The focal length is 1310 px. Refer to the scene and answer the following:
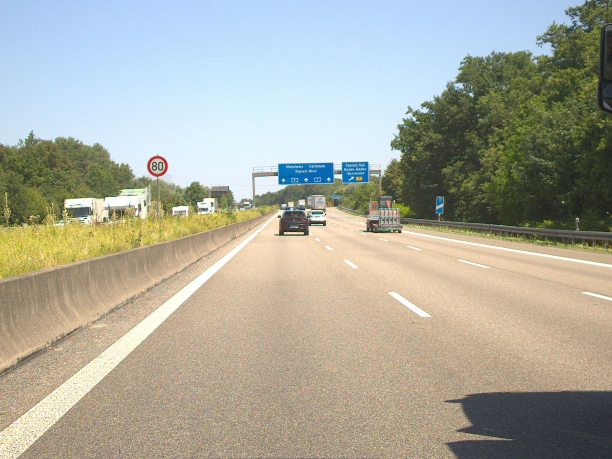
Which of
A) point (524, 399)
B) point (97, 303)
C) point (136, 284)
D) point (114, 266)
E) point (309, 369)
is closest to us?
point (524, 399)

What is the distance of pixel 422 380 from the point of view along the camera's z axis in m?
12.3

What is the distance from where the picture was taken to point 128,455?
27.7ft

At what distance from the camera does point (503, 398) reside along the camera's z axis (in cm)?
1115

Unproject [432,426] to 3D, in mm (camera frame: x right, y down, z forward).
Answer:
(933, 1444, 9686)

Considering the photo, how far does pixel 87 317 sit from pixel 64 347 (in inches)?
90.2

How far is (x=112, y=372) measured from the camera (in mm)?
12867

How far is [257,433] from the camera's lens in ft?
30.4

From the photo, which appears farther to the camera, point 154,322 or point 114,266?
point 114,266

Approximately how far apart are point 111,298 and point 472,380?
28.9 ft

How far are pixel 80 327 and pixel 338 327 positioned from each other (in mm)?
3773

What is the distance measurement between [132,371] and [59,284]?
11.1 ft

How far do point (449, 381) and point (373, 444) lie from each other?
354cm

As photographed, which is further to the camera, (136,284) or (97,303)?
(136,284)

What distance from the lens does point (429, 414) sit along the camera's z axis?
10.4 meters

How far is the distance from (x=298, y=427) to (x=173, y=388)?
236 centimetres

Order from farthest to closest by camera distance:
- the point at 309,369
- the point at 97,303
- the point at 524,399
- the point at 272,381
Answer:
the point at 97,303 → the point at 309,369 → the point at 272,381 → the point at 524,399

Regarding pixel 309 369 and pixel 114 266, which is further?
pixel 114 266

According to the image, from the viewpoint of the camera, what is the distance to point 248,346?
15.5 meters

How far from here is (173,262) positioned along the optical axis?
31085mm

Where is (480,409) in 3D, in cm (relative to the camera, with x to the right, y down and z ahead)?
(141, 144, 1062)

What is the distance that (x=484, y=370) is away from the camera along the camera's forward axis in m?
13.3

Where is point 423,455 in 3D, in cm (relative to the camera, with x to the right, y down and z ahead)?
(77, 148, 862)
